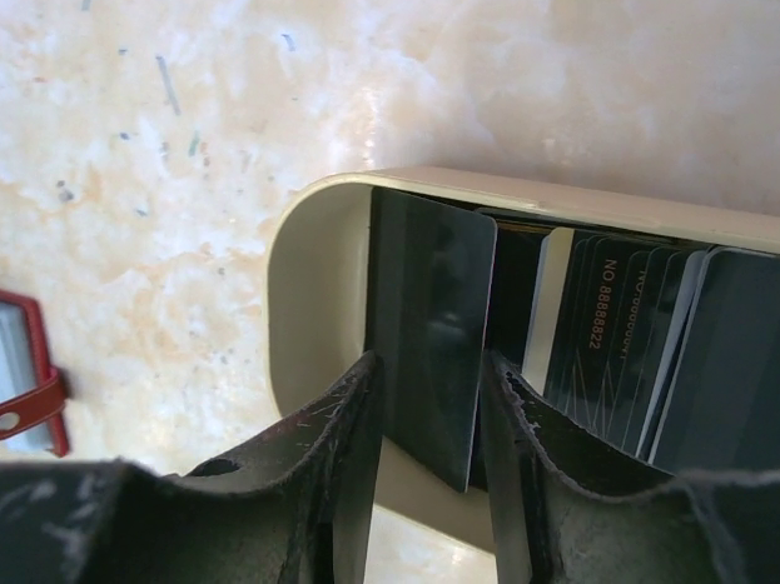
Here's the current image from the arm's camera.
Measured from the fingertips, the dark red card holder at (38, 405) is 275 mm away.
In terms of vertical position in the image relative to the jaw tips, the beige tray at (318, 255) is further up.
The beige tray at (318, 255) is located 50 mm from the end effector's fingertips.
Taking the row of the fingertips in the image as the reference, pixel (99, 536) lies below it.
